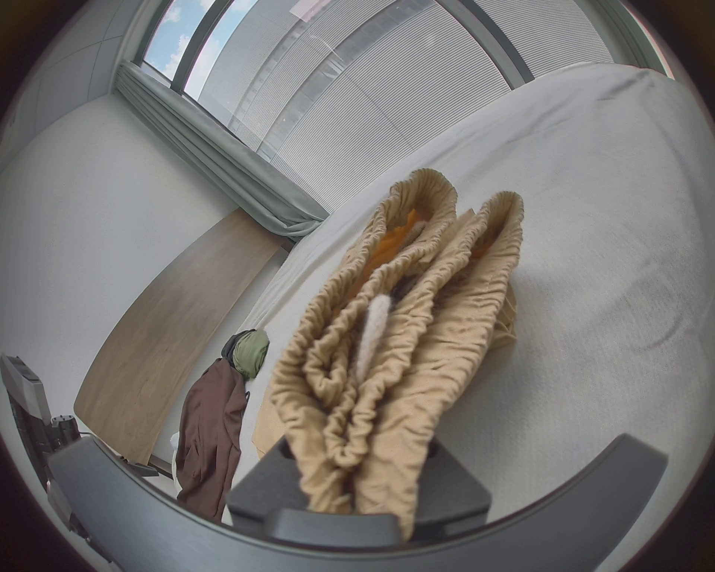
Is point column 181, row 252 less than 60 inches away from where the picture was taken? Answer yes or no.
yes
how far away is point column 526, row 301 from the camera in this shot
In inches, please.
about 3.5 inches
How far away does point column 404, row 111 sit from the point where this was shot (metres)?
about 0.722 metres
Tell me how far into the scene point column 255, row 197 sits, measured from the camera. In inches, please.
about 40.6 inches
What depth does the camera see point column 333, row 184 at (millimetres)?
about 1076 millimetres
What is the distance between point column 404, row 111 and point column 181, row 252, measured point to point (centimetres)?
about 131.2 centimetres
